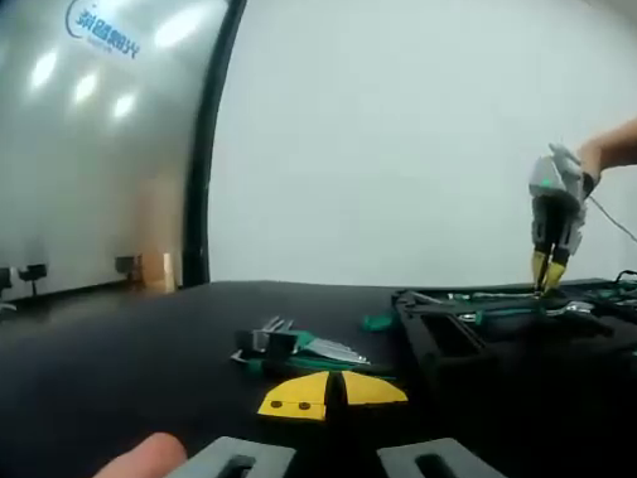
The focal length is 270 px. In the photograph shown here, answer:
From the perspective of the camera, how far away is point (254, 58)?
2.263 feet

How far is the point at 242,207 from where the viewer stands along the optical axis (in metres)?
0.68

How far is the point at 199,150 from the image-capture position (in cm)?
67.9

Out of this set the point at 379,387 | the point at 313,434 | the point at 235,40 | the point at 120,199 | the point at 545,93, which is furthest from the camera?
the point at 235,40

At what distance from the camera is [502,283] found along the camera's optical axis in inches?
21.84

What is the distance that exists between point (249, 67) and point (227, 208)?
0.45 metres

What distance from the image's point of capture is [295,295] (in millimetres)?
502

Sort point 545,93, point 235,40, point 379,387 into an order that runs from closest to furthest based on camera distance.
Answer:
point 379,387, point 545,93, point 235,40

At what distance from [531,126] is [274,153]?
0.73 meters

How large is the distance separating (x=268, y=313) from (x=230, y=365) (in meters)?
0.17

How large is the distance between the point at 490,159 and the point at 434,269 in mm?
324

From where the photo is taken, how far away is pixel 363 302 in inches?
17.72

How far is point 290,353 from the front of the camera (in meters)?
0.20

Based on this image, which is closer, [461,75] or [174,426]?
[174,426]

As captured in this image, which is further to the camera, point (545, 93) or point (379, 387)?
point (545, 93)

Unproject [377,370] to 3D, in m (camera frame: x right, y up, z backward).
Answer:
(0.039, -0.088, -0.161)

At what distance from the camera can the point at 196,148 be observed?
2.220 feet

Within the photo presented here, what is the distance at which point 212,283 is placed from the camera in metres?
0.65

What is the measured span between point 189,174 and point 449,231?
2.284ft

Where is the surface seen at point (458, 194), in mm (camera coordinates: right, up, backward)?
(336, 112, -580)

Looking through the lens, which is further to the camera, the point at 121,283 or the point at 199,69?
the point at 199,69

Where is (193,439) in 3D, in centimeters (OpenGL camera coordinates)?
(-6.9, -10.2, -9.9)

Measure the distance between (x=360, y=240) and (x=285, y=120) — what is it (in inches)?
14.68
